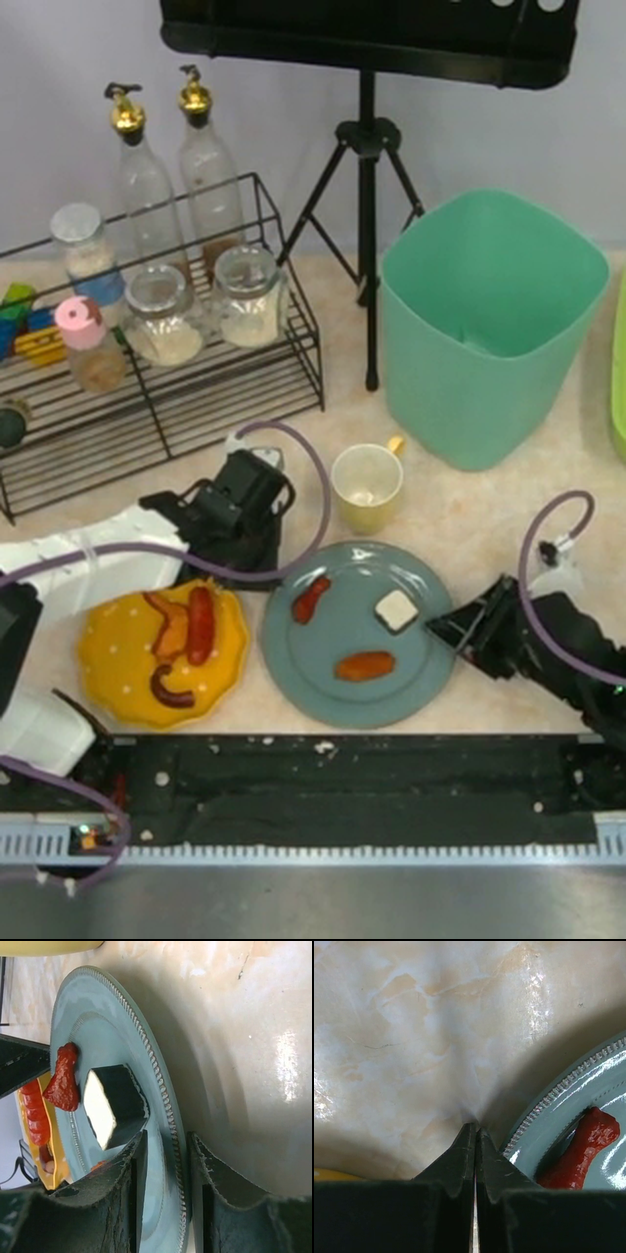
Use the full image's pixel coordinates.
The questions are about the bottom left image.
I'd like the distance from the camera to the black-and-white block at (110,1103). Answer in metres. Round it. 0.16 m.
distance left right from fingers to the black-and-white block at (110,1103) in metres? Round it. 0.03 m left.
